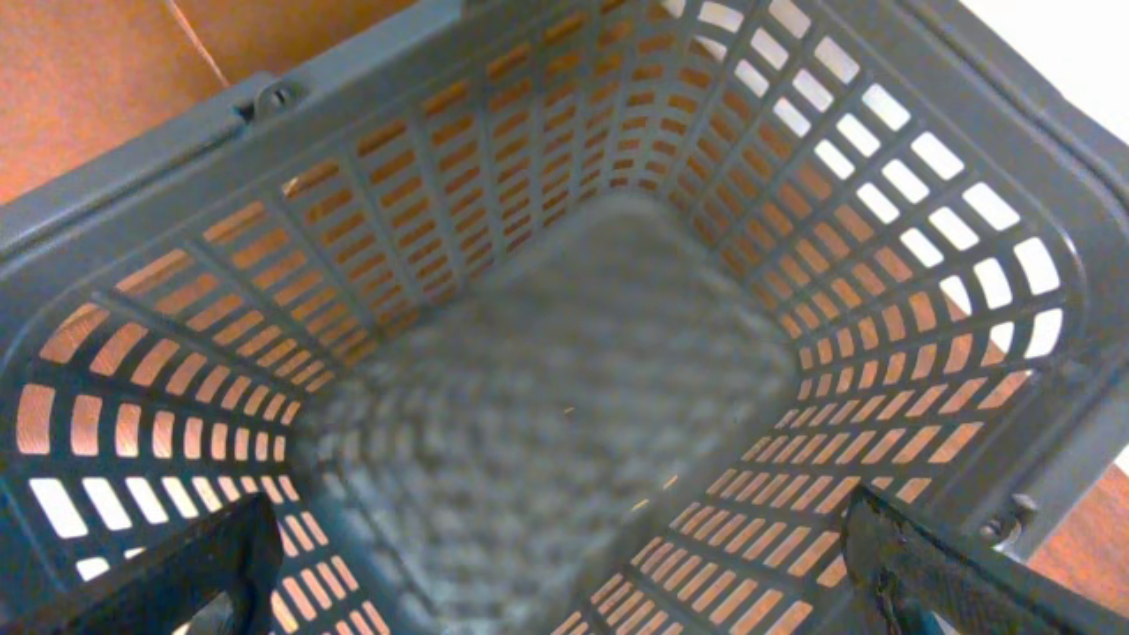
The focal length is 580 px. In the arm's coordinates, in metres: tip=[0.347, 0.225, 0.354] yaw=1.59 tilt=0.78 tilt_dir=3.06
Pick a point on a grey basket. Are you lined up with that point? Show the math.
Grey basket: at (715, 231)
Going straight down, the gripper lands at: (520, 513)
Offset right in the image ≈ 0.146 m
Offset up in the image ≈ 0.212 m
Image right, in the arm's axes = (cos(yaw), sin(yaw)) = (cos(1.59), sin(1.59)) = (-0.019, 1.000)
Image up, in the arm's axes = (-sin(yaw), cos(yaw)) = (-1.000, -0.019)
Move = offset right × image right + offset up × image up = 0.146 × (-0.019, 1.000) + 0.212 × (-1.000, -0.019) = (-0.215, 0.142) m
New position = tip + move = (0.347, 0.225) + (-0.215, 0.142) = (0.132, 0.367) m
Length of the move = √((-0.215)² + 0.142²) = 0.258 m
Lined up (within 0.02 m)? 0.258 ≥ 0.02, so no
